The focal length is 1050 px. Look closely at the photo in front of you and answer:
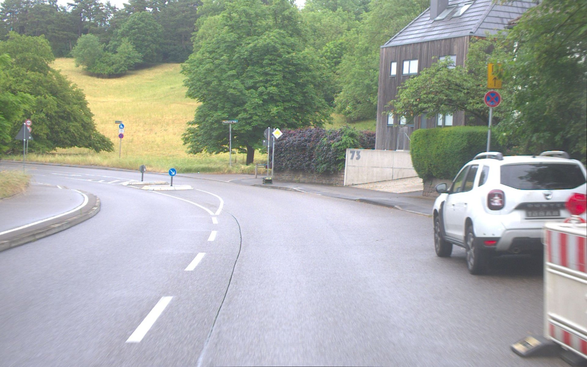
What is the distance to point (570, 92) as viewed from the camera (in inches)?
924

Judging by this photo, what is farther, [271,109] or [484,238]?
[271,109]

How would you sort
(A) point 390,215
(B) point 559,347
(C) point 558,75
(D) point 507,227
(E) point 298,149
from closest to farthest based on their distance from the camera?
(B) point 559,347 → (D) point 507,227 → (C) point 558,75 → (A) point 390,215 → (E) point 298,149

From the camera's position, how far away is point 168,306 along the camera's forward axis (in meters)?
10.9

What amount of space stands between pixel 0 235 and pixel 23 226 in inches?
87.3

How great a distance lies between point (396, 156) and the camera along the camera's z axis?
5198 centimetres

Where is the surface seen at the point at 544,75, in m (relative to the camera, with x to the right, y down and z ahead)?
(6.00, -2.45, 24.88)

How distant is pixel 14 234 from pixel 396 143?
1680 inches

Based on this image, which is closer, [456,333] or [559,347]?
[559,347]

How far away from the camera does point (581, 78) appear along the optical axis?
78.5 feet

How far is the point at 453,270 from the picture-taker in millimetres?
15146

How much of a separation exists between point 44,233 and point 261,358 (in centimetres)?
1298

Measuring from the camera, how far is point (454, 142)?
119 feet

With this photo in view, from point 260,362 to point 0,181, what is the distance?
85.9 ft

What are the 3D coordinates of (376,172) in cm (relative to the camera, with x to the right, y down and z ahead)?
(417, -33, 5169)

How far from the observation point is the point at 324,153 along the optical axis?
54452mm

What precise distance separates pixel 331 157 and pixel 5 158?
20198 mm

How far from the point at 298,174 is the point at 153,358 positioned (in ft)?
168

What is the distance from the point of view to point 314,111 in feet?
262

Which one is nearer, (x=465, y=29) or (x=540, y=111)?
(x=540, y=111)

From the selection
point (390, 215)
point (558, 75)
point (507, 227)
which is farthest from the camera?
point (390, 215)

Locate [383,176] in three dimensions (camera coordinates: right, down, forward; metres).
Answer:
(4.53, -0.16, 51.81)

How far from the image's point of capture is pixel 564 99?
22972mm
